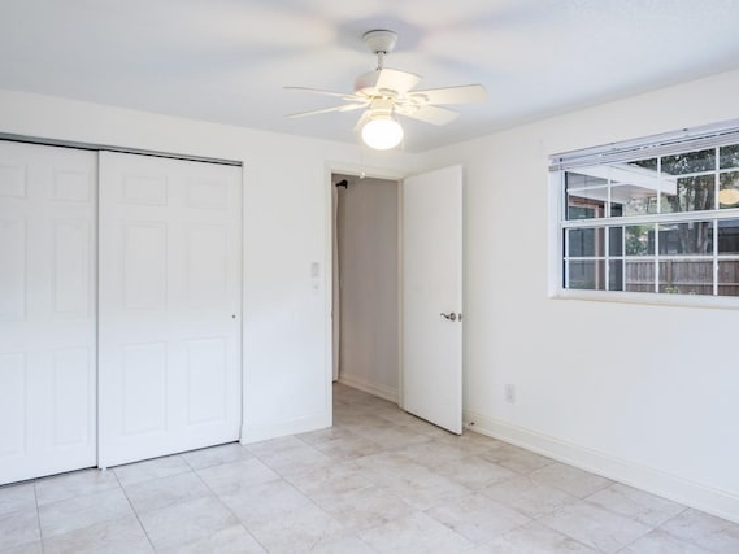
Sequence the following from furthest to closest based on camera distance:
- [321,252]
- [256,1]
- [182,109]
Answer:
1. [321,252]
2. [182,109]
3. [256,1]

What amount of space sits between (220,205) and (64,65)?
132 cm

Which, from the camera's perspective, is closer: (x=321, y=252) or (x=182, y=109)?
(x=182, y=109)

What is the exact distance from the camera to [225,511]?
275cm

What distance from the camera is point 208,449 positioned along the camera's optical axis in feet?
12.1

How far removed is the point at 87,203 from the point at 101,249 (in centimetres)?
31

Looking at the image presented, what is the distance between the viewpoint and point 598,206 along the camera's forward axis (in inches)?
131

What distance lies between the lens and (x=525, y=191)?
11.9ft

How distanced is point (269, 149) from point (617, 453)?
3.15 metres

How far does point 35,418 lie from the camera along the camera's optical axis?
10.4 feet

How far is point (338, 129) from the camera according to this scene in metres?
3.79

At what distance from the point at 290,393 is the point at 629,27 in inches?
126

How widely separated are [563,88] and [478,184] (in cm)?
119

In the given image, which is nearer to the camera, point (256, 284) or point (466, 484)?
point (466, 484)

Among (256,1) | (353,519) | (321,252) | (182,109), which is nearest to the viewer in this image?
(256,1)

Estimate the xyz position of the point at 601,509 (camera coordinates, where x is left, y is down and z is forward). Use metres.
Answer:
(-1.25, 1.25, 2.70)

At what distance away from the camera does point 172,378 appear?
141 inches

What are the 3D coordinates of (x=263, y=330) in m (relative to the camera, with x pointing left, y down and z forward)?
(0.80, 0.40, 3.88)

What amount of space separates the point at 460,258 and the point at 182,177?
210 centimetres

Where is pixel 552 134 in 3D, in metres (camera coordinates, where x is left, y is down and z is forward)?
(-1.24, -0.97, 3.43)

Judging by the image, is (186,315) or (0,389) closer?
(0,389)

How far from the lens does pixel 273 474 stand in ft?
10.6

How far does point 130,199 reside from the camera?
11.3ft
